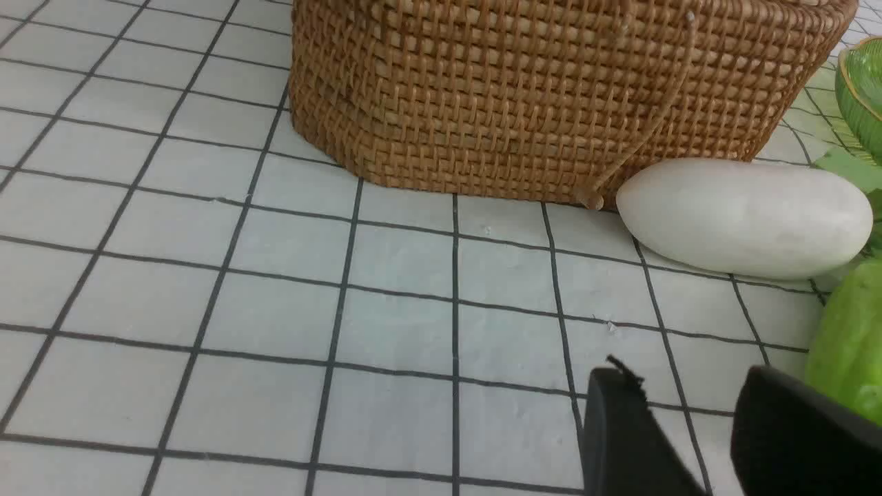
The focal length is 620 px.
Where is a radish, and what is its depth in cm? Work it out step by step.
Pixel: (743, 216)
Endpoints: (736, 273), (750, 163)
Span in the image = √((750 - 736)² + (273 - 163)²) = 111 px
Real span ≈ 5.6 cm
Depth = focal length × real span / span in the image = 620 × 5.6 / 111 = 31.3 cm
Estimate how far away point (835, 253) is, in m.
0.297
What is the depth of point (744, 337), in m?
0.297
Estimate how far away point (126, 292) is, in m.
0.242
